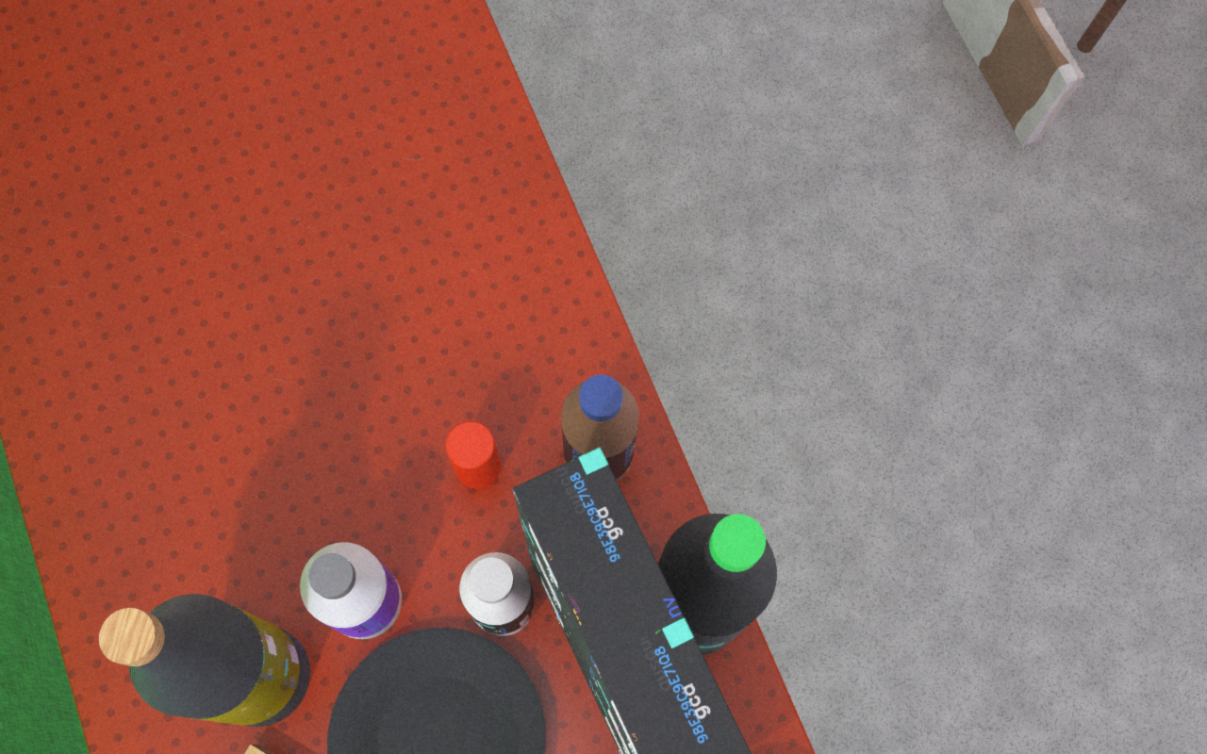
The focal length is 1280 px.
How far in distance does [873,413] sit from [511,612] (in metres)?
1.245

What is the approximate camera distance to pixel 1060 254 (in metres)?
2.125

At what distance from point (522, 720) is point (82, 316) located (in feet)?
1.628

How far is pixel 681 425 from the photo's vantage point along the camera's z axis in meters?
2.028

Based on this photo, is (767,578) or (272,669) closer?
(767,578)

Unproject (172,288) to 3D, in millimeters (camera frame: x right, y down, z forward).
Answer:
(-363, -74, 1074)

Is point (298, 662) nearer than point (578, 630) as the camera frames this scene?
No

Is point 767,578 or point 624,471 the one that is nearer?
point 767,578

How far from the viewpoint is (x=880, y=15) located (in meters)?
2.255

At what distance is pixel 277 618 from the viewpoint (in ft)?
3.264

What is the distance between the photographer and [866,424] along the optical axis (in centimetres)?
203.3

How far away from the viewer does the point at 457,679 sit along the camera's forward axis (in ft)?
3.213

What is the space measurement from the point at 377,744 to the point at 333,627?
0.362 ft

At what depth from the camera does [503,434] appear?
1.041 metres

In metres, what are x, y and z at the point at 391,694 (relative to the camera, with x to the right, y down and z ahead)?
(-0.161, 0.242, 0.974)

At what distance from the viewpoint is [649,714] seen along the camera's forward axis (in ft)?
2.310

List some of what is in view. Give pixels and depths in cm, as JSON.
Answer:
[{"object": "bottle", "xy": [351, 591], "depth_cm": 88.2}]

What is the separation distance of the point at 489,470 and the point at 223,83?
439 mm
